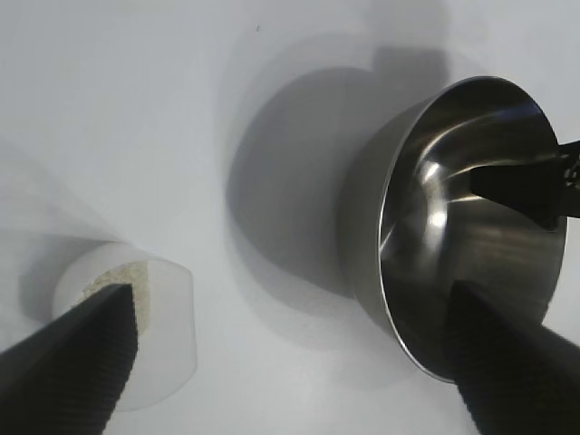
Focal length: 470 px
### How far into the scene is point <248, 152>, counting from the camera? Round it.
34cm

### How far into the scene is point <529, 368>, counting from the camera? Round it.
8cm

### How far into the scene is point <289, 287>, counting from the camera? Round it.
36cm

### How far into the scene is point <246, 344>, counting from the camera? Round it.
35cm

### How far into the scene is point <130, 85>, counting from the camera? Round it.
30cm

### How far into the scene is point <338, 64>, counting from the camera? Round it.
38cm

### Point <205, 410> — depth? Round it.
34cm

